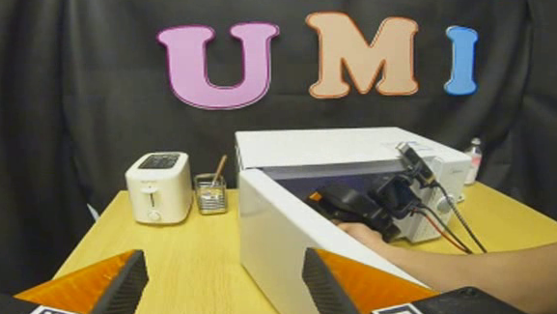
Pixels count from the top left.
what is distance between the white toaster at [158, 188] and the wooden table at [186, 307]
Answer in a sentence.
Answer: They're about 30.4 centimetres apart.
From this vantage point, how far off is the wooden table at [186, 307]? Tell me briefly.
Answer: 42.4 centimetres from the camera.
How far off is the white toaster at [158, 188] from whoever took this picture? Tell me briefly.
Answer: Close to 62.2 centimetres.
